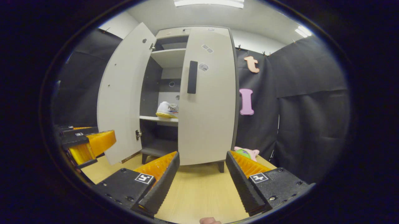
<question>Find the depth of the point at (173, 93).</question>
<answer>The point at (173, 93) sits about 0.71 meters away.</answer>
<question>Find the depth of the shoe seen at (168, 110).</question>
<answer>The shoe seen at (168, 110) sits about 0.42 meters away.</answer>
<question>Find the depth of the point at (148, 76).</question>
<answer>The point at (148, 76) sits about 0.51 meters away.</answer>
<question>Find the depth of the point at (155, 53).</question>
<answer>The point at (155, 53) sits about 0.46 meters away.</answer>
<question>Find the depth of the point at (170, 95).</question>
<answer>The point at (170, 95) sits about 0.71 meters away.</answer>
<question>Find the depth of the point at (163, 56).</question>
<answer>The point at (163, 56) sits about 0.52 meters away.</answer>
